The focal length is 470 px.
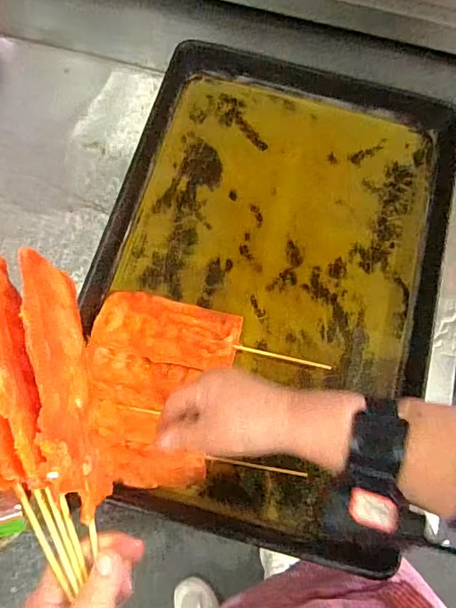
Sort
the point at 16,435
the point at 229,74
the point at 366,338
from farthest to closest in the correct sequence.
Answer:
the point at 229,74, the point at 366,338, the point at 16,435

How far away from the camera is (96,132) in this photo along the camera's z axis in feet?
2.181

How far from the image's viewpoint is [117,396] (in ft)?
1.709

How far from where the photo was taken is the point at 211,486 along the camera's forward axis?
50.7cm

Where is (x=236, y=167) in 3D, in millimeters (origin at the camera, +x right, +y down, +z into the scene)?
(12, -186, 650)

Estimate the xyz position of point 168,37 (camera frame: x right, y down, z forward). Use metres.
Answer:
(-0.101, -0.447, 0.808)

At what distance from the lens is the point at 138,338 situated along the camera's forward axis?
21.51 inches

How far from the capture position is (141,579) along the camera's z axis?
3.569ft

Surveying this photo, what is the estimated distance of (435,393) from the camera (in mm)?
572

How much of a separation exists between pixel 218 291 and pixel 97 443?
0.943ft

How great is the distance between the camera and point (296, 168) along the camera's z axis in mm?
650

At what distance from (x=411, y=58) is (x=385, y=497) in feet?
2.516

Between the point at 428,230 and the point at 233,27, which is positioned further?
the point at 233,27

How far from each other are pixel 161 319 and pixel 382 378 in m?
0.273

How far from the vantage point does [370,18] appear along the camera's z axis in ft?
2.557

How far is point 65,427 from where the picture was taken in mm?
299

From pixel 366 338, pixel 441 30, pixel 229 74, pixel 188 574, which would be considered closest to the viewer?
pixel 366 338

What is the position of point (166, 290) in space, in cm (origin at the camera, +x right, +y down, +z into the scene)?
(-7.7, -1.6, 58.7)

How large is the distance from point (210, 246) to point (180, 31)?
44.4cm

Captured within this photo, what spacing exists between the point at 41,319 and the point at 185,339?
249mm

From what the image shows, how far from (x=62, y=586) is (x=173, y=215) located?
447 millimetres

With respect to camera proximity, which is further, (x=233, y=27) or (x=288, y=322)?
(x=233, y=27)
